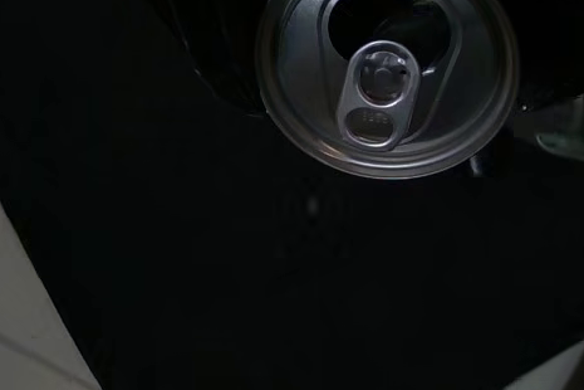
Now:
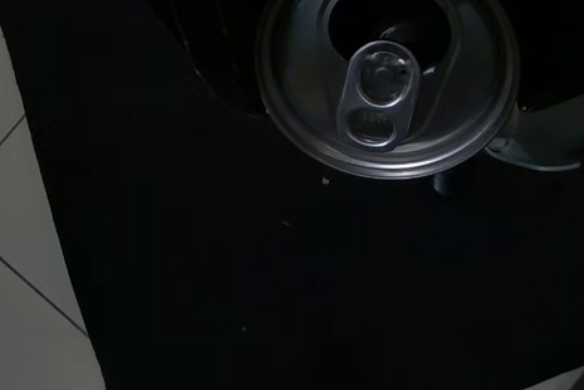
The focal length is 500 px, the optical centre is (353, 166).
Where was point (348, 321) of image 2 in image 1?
[354, 332]
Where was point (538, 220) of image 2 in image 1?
[526, 203]
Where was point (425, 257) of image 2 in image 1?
[420, 257]
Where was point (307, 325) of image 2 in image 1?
[313, 343]
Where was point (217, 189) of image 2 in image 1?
[201, 222]
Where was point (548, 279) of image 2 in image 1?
[543, 260]
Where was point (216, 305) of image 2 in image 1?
[220, 338]
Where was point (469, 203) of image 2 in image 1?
[456, 197]
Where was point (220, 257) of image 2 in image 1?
[216, 290]
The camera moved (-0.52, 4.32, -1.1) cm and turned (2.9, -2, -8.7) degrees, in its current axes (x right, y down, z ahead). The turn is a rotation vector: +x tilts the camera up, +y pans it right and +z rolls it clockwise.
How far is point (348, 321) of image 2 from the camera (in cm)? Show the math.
Match in image 1: (354, 332)
Lens distortion: small
With the camera's turn undone = (354, 332) rotated by (-2.9, 2, 8.7) degrees = (344, 360)
Disparity in y = 360 - 321 = 39 px
Pixels from centre = 360 - 166 = 194 px
Depth = (focal length * move down - pixels from centre * move ahead) / disparity = (500 * 4.32 - 194 * (-1.1)) / 39 = (2160 - (-213.4)) / 39 = 2373.4 / 39 = 60.9 cm
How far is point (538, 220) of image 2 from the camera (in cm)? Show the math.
Match in image 1: (526, 203)
Lens distortion: small
With the camera's turn undone = (526, 203) rotated by (-2.9, 2, 8.7) degrees = (537, 257)
Disparity in y = 257 - 220 = 37 px
Pixels from centre = 257 - 166 = 91 px
Depth = (focal length * move down - pixels from centre * move ahead) / disparity = (500 * 4.32 - 91 * (-1.1)) / 37 = (2160 - (-100.1)) / 37 = 2260.1 / 37 = 61.1 cm
